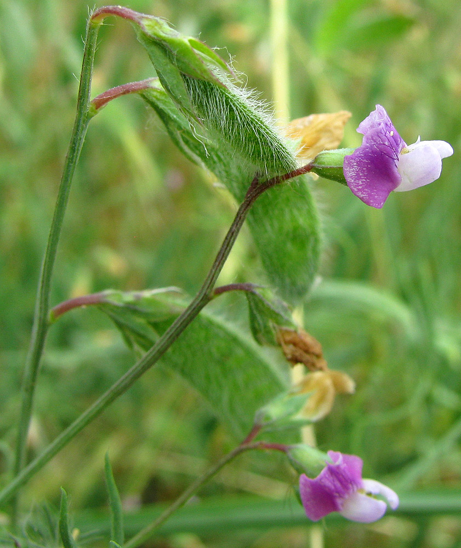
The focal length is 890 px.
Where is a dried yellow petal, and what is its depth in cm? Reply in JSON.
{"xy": [318, 132], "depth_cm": 10.9}
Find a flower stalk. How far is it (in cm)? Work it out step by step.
Location: (52, 249)
Endpoints: (16, 473), (92, 22)
Apparent span = sqrt((92 - 16)**2 + (473 - 22)**2) = 457 px
True span ~ 5.2 cm
Depth = focal length * true span / apparent span = 890 * 5.2 / 457 = 10.1 cm
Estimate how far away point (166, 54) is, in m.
0.094
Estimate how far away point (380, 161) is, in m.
0.094
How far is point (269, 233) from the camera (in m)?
0.113
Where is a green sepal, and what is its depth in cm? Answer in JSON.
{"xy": [267, 315], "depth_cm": 10.9}
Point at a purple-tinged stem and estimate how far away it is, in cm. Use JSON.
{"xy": [119, 93], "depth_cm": 9.8}
